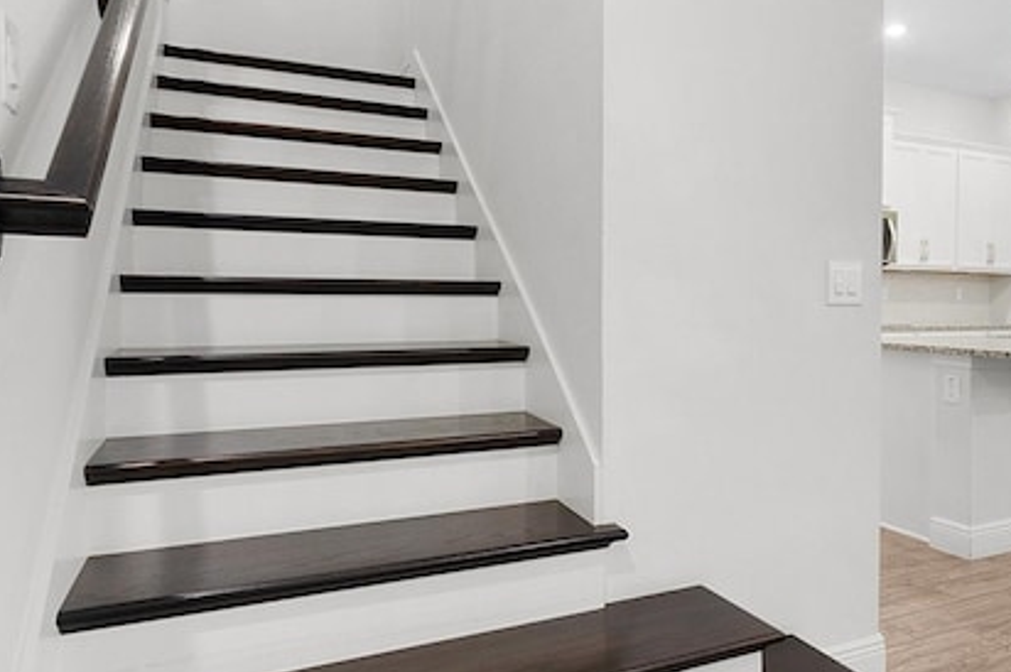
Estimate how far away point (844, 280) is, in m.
2.19
